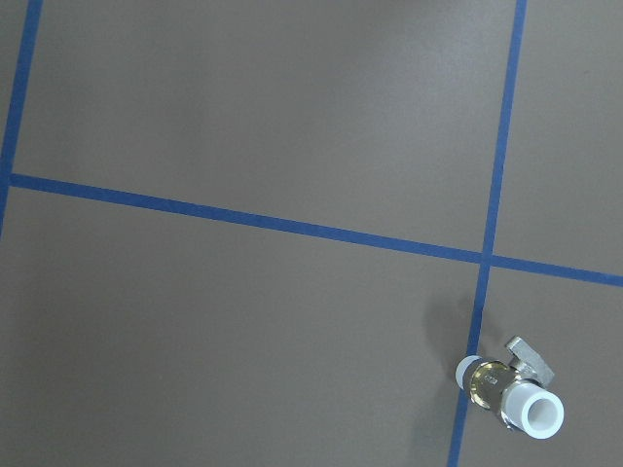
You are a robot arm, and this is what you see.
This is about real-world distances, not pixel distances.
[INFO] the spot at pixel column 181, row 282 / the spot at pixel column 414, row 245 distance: 20.0 cm
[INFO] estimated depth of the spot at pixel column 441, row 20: 39.5 cm
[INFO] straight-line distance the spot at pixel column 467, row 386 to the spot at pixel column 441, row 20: 31.6 cm
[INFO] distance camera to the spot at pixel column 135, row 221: 36.0 cm
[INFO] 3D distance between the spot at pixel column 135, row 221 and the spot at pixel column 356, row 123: 19.9 cm
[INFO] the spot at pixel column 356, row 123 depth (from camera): 38.6 cm
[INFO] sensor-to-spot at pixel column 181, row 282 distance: 36.7 cm
